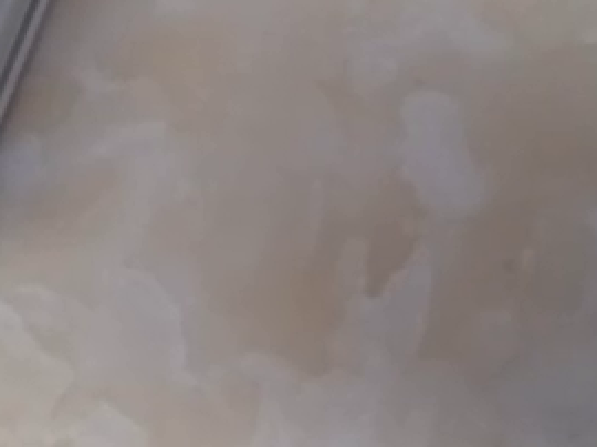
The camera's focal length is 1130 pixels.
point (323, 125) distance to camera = 21.9 centimeters
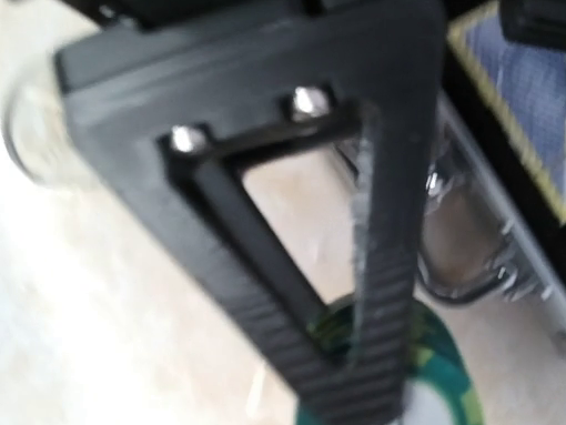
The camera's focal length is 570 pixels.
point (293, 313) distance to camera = 10.4 centimeters
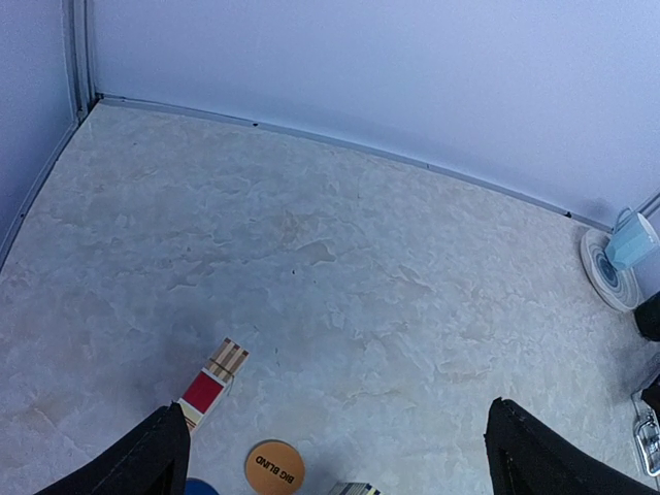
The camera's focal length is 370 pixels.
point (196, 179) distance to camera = 39.8 centimeters
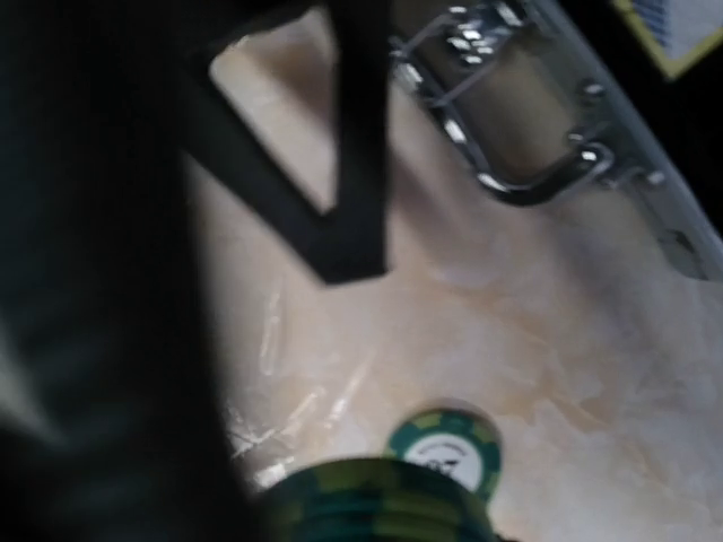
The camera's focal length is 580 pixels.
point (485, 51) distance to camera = 15.0 centimeters
